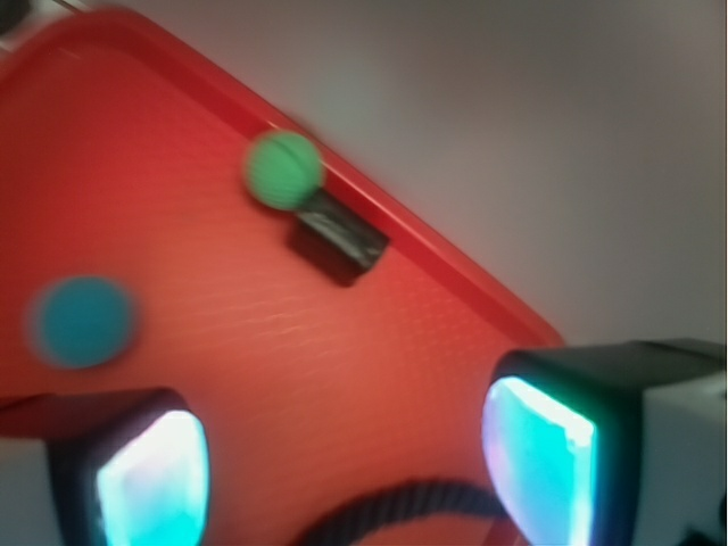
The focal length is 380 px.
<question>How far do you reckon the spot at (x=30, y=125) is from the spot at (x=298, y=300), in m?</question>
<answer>roughly 0.17 metres</answer>
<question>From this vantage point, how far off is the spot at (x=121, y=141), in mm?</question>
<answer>191 millimetres, roughly.</answer>
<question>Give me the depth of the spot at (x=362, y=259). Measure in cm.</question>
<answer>I'd say 19 centimetres.</answer>
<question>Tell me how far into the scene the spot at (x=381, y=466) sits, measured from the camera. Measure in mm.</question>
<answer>Maybe 195 millimetres.</answer>
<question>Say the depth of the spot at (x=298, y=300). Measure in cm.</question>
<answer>Its depth is about 20 centimetres.</answer>
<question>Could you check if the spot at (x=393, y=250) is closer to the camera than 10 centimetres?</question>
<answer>no</answer>
